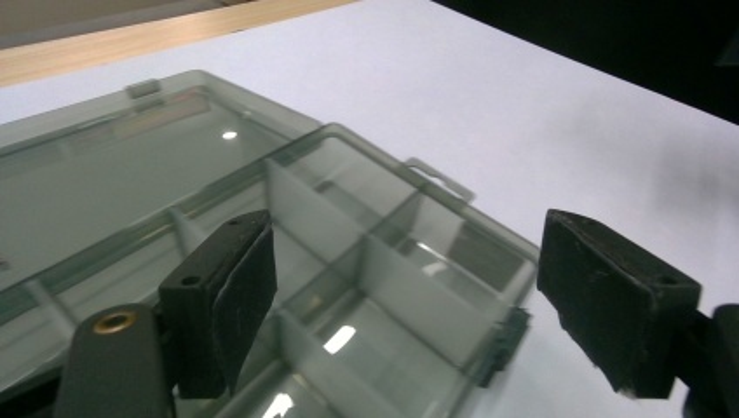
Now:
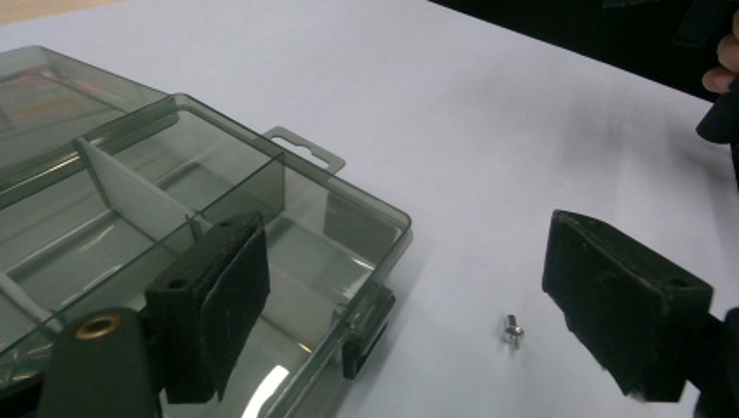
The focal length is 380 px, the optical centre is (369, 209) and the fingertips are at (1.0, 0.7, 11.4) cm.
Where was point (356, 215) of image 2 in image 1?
[486, 243]
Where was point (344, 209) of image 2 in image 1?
[475, 237]
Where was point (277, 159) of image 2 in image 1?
[420, 188]
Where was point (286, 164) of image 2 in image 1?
[427, 193]
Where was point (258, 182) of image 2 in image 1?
[407, 207]
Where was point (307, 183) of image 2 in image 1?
[444, 211]
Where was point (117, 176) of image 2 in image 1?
[298, 195]
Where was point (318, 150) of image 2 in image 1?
[450, 182]
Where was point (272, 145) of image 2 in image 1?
[414, 175]
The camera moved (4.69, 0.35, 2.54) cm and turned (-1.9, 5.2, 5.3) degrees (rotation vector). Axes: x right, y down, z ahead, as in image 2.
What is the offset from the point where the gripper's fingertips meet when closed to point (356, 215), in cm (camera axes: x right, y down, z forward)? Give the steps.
In image 1: (486, 243)
Lens distortion: small
Without the rotation = (486, 243) rotated by (1.9, -5.2, -5.3) degrees = (451, 221)
Shift in x = 451 - 356 = 95 px
Pixels from centre = 451 - 369 = 82 px
Depth = (focal length * move right - pixels from centre * move ahead) / shift = (380 * 4.69 - 82 * 2.54) / 95 = (1782.2 - 208.28) / 95 = 1573.92 / 95 = 16.6 cm
Right of the camera = (x - centre x) * depth / focal length = (356 - 369) * 16.6 / 380 = -0.6 cm
Down from the camera = (y - centre y) * depth / focal length = (215 - 209) * 16.6 / 380 = 0.3 cm
From the fingertips = (right, down, depth) - fingertips = (-0.6, 0.3, 16.6) - (1.0, 0.7, 11.4) = (-1.6, -0.4, 5.2) cm
Between the fingers? no
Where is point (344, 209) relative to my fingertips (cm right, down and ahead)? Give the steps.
In image 1: (475, 237)
Lens distortion: small
Without the rotation = (475, 237) rotated by (1.9, -5.2, -5.3) degrees = (440, 216)
Shift in x = 440 - 344 = 96 px
Pixels from centre = 440 - 369 = 71 px
Depth = (focal length * move right - pixels from centre * move ahead) / shift = (380 * 4.69 - 71 * 2.54) / 96 = (1782.2 - 180.34) / 96 = 1601.86 / 96 = 16.7 cm
Right of the camera = (x - centre x) * depth / focal length = (344 - 369) * 16.7 / 380 = -1.1 cm
Down from the camera = (y - centre y) * depth / focal length = (209 - 209) * 16.7 / 380 = 0.0 cm
From the fingertips = (right, down, depth) - fingertips = (-1.1, 0.0, 16.7) - (1.0, 0.7, 11.4) = (-2.1, -0.7, 5.3) cm
Between the fingers? no
